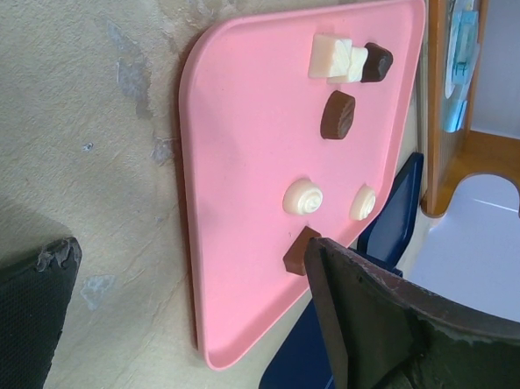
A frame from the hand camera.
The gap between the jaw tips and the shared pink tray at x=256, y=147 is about 9.3cm.
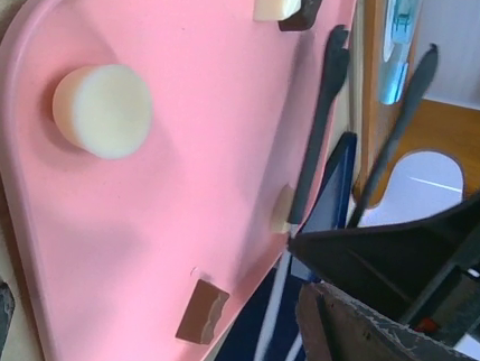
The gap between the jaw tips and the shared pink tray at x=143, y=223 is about 6.2cm.
